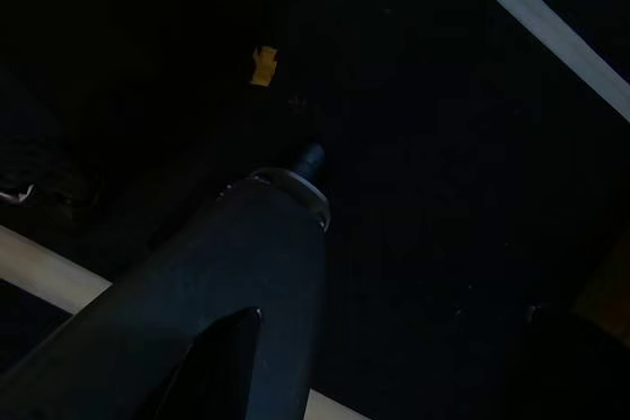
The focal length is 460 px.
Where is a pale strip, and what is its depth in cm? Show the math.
Position in the image: (620, 100)
Edges: (578, 75), (597, 54)
Apparent span = sqrt((597 - 578)^2 + (75 - 54)^2) = 28 px
Physical span ≈ 3.8 cm
Depth = focal length * physical span / apparent span = 460 * 3.8 / 28 = 62.4 cm
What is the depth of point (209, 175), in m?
0.55
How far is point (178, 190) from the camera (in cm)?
54.5
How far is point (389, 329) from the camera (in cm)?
60.2
